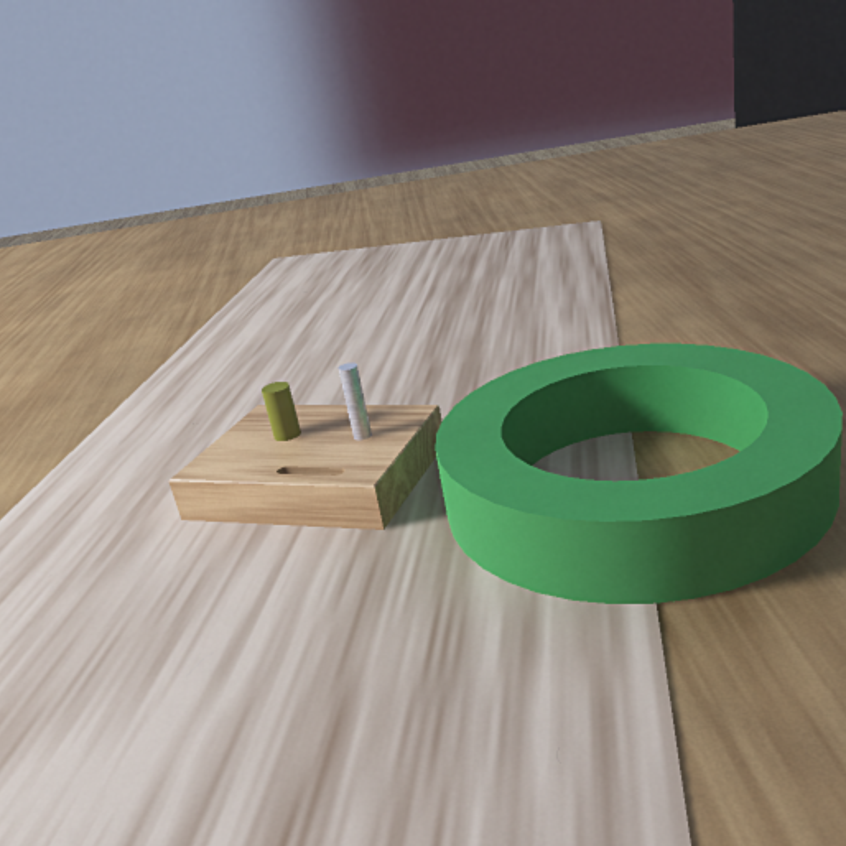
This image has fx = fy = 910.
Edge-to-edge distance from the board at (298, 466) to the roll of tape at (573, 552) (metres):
0.014
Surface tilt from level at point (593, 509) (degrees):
0
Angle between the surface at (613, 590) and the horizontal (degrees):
90
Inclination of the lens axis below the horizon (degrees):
24
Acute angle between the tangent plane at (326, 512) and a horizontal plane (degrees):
90
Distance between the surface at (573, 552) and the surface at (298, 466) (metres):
0.103
